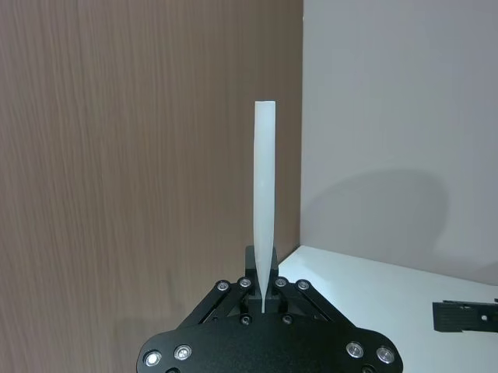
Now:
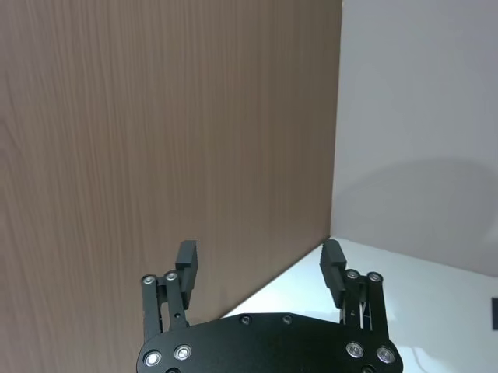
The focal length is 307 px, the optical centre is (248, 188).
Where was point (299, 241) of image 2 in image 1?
hidden
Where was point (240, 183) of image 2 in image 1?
[213, 196]
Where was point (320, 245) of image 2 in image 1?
[289, 253]
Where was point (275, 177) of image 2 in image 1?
[246, 190]
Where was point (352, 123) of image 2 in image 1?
[318, 137]
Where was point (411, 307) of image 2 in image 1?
[371, 309]
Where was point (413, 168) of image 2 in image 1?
[373, 180]
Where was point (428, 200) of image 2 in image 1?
[386, 209]
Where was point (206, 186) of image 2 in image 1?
[180, 201]
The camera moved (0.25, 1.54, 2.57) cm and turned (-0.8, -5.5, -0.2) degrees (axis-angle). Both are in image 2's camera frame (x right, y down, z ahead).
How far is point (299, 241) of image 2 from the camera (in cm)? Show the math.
In image 1: hidden, so can't triangulate
Depth ≈ 69.8 cm
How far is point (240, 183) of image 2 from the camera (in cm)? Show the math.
In image 1: (213, 196)
Lens distortion: small
Corrected for the turn = (213, 196) rotated by (0.8, 5.5, 0.2) degrees = (243, 192)
Disparity in y = 192 − 183 = 9 px, too small to triangulate
Depth ≈ 49.9 cm
